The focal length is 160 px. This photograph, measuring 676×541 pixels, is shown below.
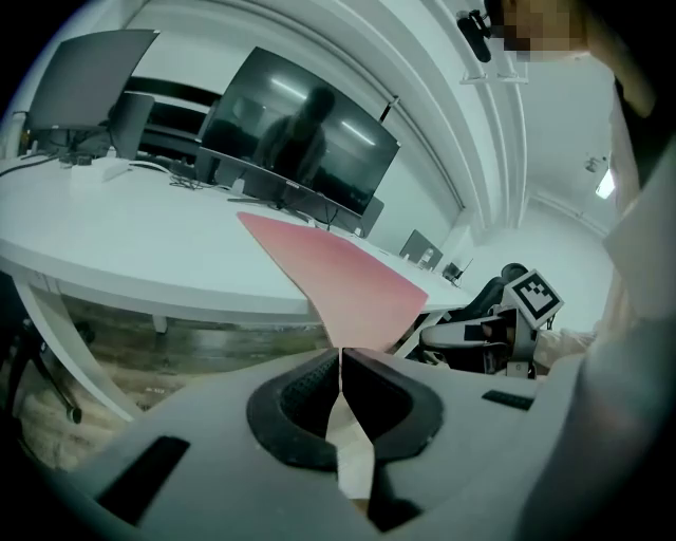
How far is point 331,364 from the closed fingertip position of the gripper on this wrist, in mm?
23

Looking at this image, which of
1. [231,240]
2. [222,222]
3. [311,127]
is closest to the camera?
[231,240]

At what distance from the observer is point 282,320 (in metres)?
0.166

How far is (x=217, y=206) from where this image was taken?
29.3 centimetres

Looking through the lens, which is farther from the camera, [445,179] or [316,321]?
[445,179]

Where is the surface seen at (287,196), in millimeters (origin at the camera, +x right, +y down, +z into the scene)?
(-205, -291, 580)

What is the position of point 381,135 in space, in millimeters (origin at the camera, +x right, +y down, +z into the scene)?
(159, -507, 488)

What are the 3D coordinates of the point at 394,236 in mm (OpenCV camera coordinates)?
(516, -316, 1443)

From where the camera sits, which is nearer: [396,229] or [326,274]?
[326,274]

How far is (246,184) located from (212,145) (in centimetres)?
20.2

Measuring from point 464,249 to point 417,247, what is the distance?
1.521 metres

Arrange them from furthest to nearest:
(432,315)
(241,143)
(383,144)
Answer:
(432,315) → (383,144) → (241,143)

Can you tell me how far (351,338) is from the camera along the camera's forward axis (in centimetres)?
16.5

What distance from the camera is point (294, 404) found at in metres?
0.060

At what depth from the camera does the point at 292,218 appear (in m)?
0.522

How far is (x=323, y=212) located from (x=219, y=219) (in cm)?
52.1

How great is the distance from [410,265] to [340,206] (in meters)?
0.732

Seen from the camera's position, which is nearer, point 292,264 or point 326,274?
point 292,264

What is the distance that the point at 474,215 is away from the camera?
175.2 centimetres

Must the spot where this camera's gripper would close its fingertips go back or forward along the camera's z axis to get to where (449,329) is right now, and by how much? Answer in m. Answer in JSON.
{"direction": "forward", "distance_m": 0.060}

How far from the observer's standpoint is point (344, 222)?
80.5 centimetres

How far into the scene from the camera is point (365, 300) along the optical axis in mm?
245

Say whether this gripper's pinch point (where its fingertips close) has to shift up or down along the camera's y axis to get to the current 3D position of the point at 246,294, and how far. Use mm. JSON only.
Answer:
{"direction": "up", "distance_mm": 31}

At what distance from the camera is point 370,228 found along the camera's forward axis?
910 millimetres

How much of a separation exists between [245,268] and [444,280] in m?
1.769

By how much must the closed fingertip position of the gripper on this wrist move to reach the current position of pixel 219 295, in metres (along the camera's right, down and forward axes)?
(-0.112, -0.031, 0.008)
